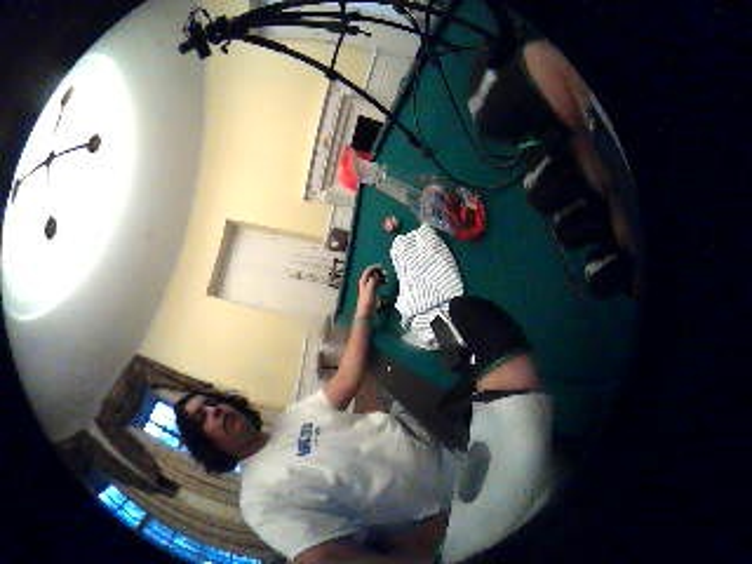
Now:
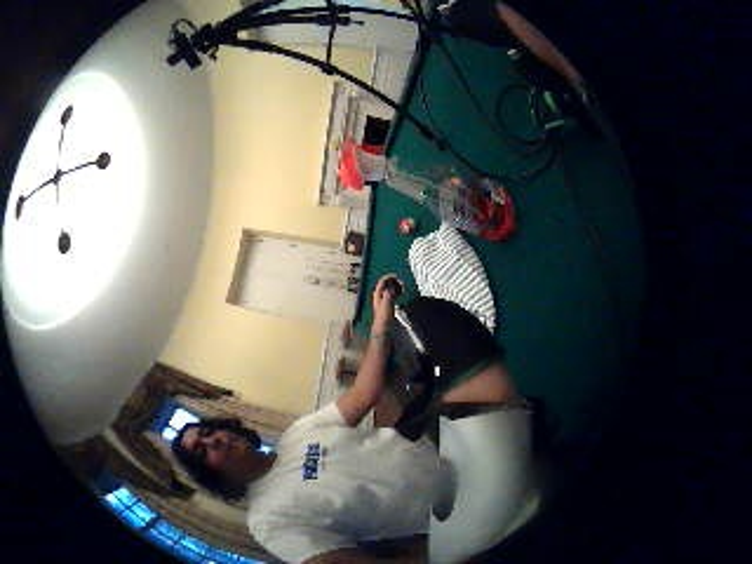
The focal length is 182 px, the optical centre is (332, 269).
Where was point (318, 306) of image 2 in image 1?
[299, 300]
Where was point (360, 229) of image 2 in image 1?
[344, 226]
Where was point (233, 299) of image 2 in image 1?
[215, 290]
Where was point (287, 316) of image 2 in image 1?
[268, 309]
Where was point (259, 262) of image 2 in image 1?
[242, 253]
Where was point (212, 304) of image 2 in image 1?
[193, 295]
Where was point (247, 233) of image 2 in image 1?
[231, 225]
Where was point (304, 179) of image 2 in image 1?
[291, 174]
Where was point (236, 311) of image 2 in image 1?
[217, 302]
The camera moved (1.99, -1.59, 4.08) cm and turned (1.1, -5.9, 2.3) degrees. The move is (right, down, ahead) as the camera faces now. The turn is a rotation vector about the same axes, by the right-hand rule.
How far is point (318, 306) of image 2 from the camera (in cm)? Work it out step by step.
Match in image 1: (299, 300)
Lens distortion: small
Without the rotation = (299, 300) rotated by (-1.1, 5.9, -2.3) degrees = (319, 304)
Disparity in y = 304 - 306 = -2 px, too small to triangulate
Depth ≈ 308.8 cm
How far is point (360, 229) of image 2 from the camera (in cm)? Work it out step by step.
Match in image 1: (344, 226)
Lens distortion: small
Without the rotation = (344, 226) rotated by (-1.1, 5.9, -2.3) degrees = (361, 228)
Disparity in x = 361 - 360 = 1 px, too small to triangulate
Depth ≈ 305.8 cm
